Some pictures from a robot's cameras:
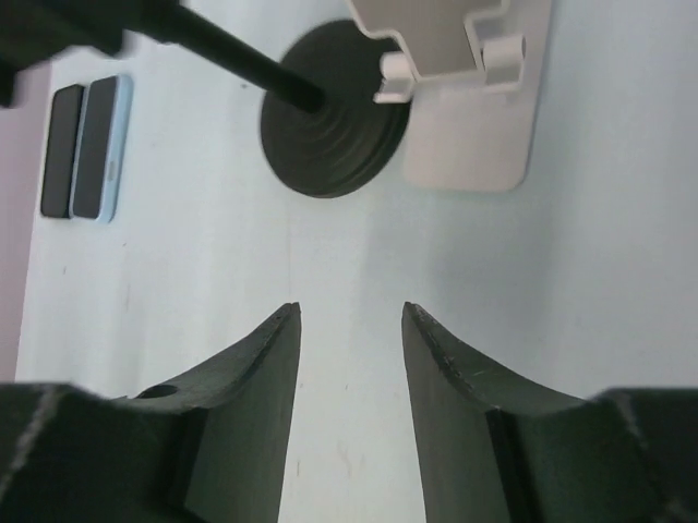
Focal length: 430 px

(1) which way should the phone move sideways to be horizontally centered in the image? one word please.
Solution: Right
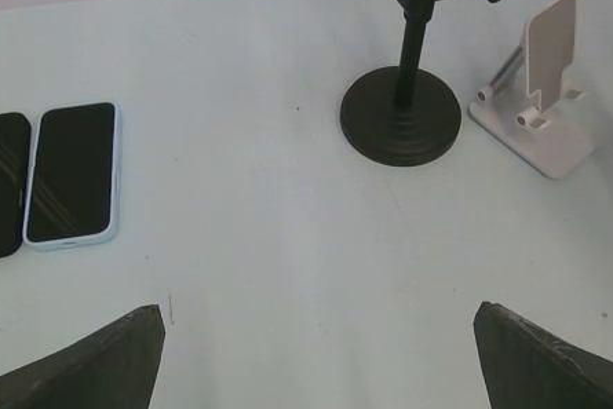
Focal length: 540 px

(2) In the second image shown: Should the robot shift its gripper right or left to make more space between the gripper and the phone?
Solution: Right
